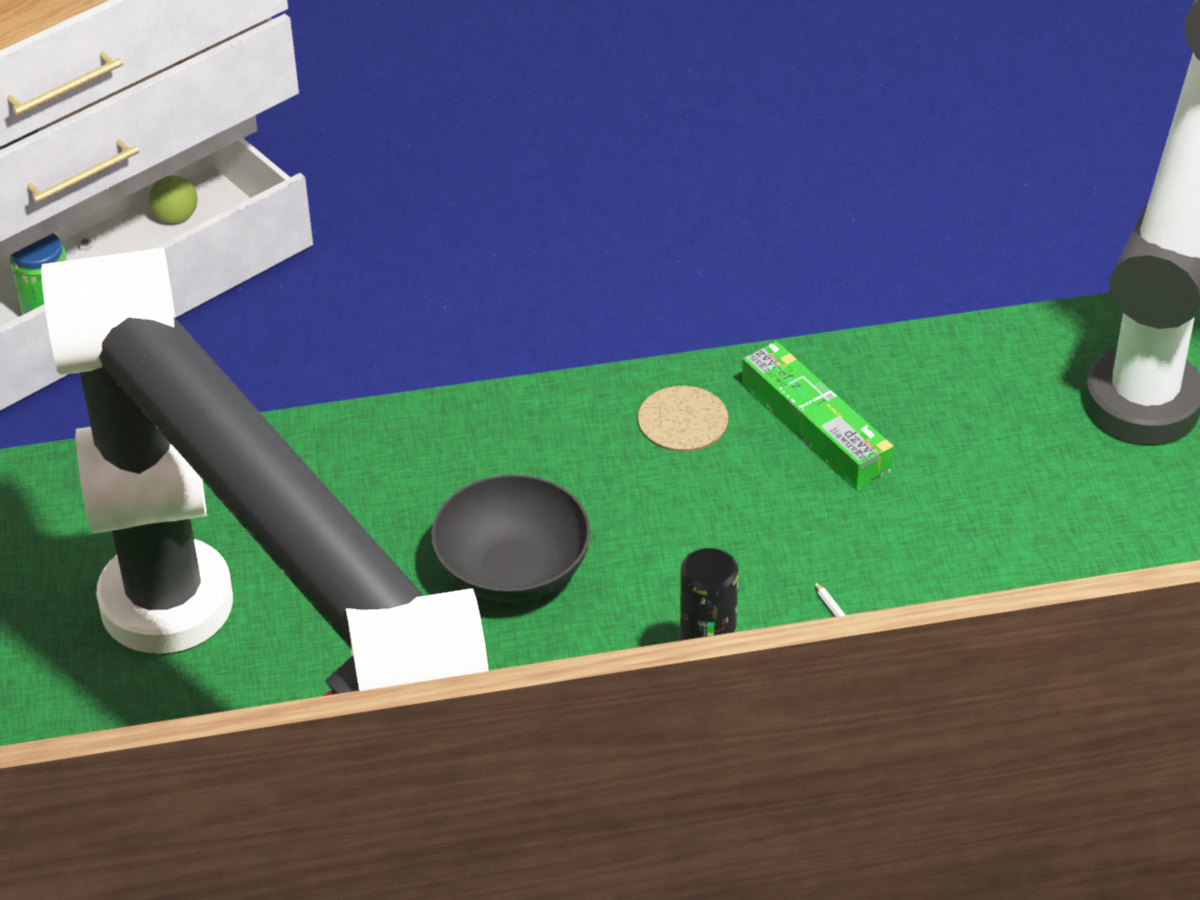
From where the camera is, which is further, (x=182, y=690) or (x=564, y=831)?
(x=182, y=690)

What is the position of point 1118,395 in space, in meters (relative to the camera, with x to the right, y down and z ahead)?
(0.532, -0.056, 2.743)

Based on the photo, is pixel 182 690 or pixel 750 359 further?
pixel 750 359

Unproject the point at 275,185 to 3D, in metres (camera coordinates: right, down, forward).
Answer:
(-0.481, -0.392, 3.963)

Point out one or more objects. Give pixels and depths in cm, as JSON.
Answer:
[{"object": "coaster", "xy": [683, 418], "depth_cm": 277.1}, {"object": "bowl", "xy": [511, 537], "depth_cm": 265.6}]

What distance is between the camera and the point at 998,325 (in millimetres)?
2870

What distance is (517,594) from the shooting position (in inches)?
100.40

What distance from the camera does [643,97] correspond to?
13.912ft

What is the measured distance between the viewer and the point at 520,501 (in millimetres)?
2662

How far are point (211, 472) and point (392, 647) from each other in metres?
0.235

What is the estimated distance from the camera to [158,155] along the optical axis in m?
3.660

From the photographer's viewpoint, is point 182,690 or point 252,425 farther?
point 182,690

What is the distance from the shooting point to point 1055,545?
2645 millimetres

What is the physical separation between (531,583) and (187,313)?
4.691 feet

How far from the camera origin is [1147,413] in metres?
2.724

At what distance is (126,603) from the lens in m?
2.560

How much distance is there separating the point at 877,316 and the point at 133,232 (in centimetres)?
111.7

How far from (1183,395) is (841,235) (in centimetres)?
130.8
